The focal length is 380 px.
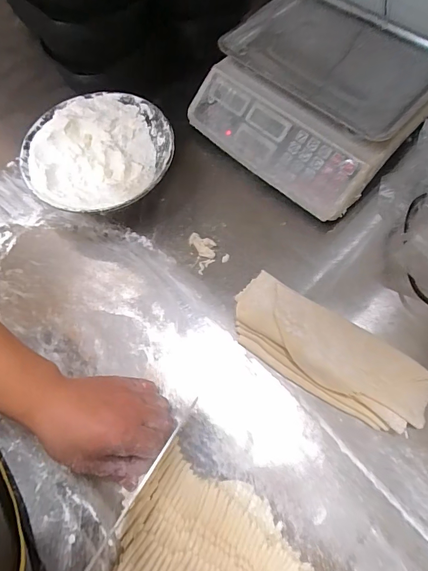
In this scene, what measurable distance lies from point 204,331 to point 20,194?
348 millimetres

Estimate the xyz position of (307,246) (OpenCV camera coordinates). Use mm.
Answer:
(128, -54, 517)

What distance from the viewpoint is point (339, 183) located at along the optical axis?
474 mm

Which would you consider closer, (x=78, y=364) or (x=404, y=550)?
(x=404, y=550)

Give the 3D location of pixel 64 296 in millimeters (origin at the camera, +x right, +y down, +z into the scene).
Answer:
(-194, 13, 493)

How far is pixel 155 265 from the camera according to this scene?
0.51m

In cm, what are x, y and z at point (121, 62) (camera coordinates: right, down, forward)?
(-14.5, -35.3, 57.2)

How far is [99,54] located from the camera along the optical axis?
56.2cm

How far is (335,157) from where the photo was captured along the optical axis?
47.5 cm

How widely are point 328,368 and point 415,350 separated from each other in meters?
0.15

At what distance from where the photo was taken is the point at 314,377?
425 millimetres

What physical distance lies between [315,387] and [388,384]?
0.244 feet

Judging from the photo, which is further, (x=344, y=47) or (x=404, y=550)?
(x=344, y=47)

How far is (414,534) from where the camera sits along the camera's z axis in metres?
0.38

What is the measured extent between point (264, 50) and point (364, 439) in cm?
50.1

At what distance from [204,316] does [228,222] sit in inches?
5.46

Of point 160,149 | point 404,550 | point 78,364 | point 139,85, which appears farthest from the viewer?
point 139,85

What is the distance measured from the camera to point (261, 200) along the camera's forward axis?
0.53 m

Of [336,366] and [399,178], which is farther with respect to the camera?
[399,178]

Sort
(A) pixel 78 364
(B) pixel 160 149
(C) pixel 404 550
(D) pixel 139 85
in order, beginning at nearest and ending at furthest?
(C) pixel 404 550 < (A) pixel 78 364 < (B) pixel 160 149 < (D) pixel 139 85

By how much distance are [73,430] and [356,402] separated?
284mm

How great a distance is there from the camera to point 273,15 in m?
0.52

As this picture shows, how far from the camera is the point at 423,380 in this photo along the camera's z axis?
40.9 cm
